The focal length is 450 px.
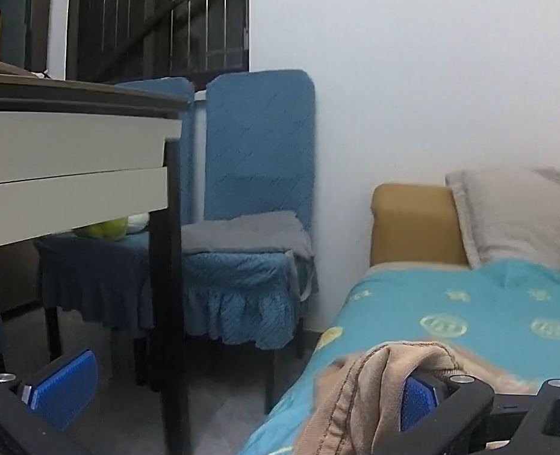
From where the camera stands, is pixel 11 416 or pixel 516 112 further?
pixel 516 112

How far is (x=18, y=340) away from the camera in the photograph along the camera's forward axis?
1399mm

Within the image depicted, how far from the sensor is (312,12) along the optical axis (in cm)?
130.8

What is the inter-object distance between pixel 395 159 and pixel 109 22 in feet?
4.220

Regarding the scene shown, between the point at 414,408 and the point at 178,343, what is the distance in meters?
0.795

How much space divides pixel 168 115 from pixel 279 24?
0.808 metres

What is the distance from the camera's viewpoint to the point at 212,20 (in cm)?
150.6

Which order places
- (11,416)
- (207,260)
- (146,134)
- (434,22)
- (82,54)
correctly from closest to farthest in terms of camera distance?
1. (11,416)
2. (146,134)
3. (207,260)
4. (434,22)
5. (82,54)

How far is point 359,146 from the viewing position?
1.327 metres

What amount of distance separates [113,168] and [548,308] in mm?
809

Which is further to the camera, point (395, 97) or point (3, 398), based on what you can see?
point (395, 97)

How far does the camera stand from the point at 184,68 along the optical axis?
1578 mm

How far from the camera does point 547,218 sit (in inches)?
37.91

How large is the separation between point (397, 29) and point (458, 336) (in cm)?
96.2

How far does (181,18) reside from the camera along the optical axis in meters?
1.555

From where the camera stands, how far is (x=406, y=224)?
1155 millimetres

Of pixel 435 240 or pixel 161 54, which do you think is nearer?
pixel 435 240

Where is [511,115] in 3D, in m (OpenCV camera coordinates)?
(0.677, -0.327, 1.155)

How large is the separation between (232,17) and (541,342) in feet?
4.541

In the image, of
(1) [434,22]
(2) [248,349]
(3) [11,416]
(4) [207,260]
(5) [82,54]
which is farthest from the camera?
(5) [82,54]

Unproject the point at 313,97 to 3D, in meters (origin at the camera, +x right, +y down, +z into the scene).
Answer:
(0.107, -0.400, 1.344)

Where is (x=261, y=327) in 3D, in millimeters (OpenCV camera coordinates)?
(-42, 237, 1047)

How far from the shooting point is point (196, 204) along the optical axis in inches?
58.65
